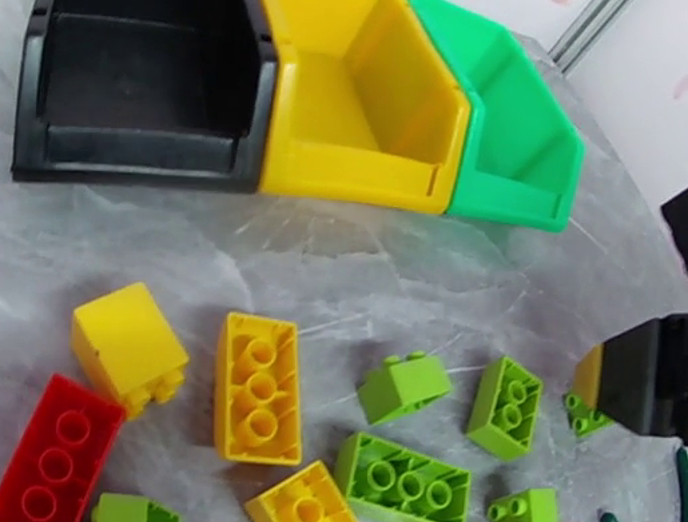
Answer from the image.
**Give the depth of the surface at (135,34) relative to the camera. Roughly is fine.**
34 centimetres

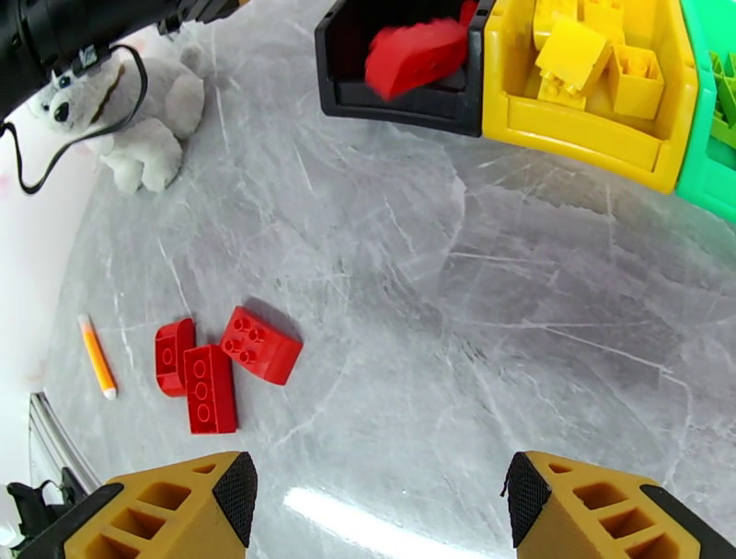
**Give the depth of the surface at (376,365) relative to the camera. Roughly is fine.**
23 centimetres

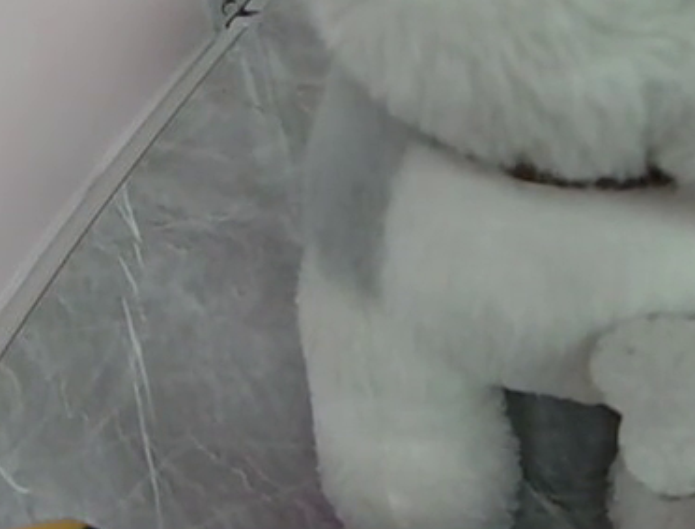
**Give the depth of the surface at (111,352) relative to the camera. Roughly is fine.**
27 centimetres

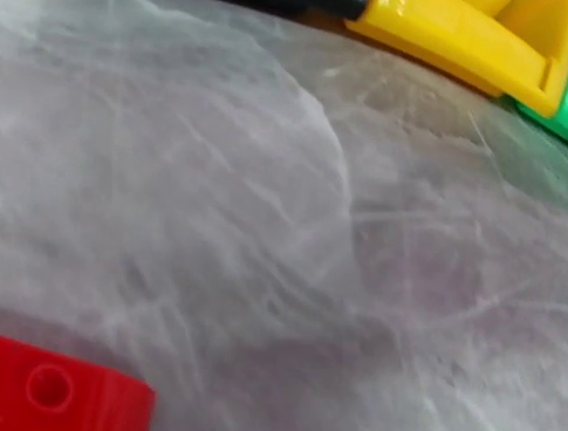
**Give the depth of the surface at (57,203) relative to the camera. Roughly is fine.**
12 centimetres

